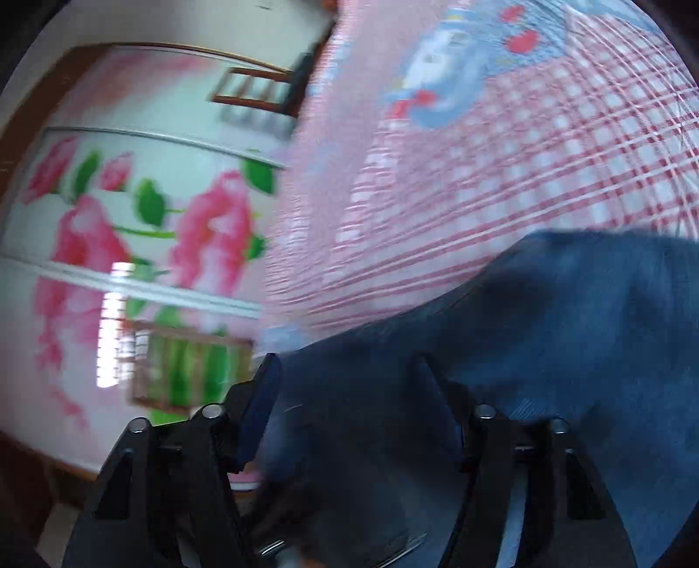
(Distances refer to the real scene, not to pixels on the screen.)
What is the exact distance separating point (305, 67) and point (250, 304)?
1316 millimetres

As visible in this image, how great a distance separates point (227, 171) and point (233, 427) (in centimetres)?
170.2

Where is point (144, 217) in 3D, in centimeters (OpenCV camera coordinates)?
(-113.6, -42.1, 114.3)

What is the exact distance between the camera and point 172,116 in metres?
1.22

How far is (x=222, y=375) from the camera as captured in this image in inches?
44.98

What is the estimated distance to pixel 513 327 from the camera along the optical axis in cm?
9.2

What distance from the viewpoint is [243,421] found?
78 millimetres

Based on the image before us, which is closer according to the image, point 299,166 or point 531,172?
point 531,172

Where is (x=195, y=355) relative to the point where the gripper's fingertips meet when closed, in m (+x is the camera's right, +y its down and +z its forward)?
(-0.718, 0.253, 0.963)

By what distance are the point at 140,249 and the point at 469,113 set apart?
1557mm

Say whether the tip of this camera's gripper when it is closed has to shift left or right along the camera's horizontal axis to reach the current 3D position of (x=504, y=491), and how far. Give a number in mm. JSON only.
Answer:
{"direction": "right", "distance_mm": 36}

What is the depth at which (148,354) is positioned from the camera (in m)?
0.98

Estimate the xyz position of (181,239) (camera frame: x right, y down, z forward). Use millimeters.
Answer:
(-915, -292, 1252)

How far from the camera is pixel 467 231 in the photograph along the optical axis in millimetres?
136

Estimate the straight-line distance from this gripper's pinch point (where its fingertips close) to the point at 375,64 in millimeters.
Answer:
394

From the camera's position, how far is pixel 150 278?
1139 mm

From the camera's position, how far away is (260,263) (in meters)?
1.46

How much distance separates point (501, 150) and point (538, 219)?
5.0 cm

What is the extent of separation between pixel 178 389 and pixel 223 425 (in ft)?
4.17

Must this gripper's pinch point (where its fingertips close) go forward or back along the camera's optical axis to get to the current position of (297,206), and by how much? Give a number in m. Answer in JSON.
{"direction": "forward", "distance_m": 0.285}

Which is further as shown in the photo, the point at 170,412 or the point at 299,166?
the point at 170,412

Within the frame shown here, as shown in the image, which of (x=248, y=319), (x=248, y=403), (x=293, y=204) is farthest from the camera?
(x=248, y=319)

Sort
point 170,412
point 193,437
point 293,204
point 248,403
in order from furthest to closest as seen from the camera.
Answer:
point 170,412 → point 293,204 → point 248,403 → point 193,437

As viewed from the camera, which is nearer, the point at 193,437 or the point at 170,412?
the point at 193,437

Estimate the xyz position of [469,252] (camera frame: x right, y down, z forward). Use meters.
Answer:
(0.063, -0.022, 0.133)

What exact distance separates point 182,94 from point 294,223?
192.1 centimetres

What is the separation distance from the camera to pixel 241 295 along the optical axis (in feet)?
4.56
